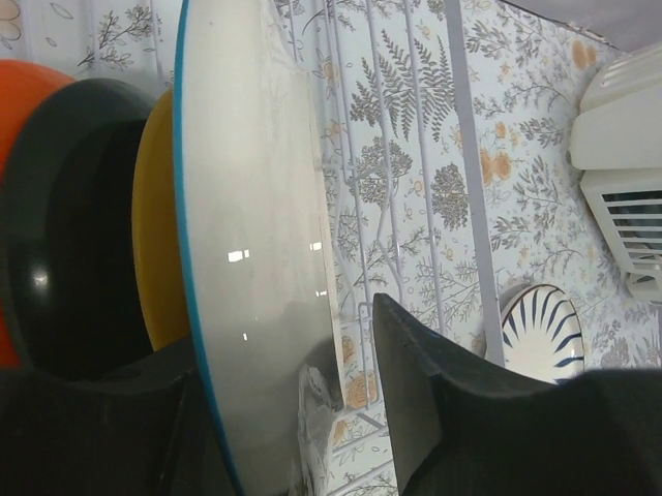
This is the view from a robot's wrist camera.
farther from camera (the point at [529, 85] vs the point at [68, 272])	The point at [529, 85].
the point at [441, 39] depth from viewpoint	376 mm.
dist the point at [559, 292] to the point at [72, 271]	489 mm.
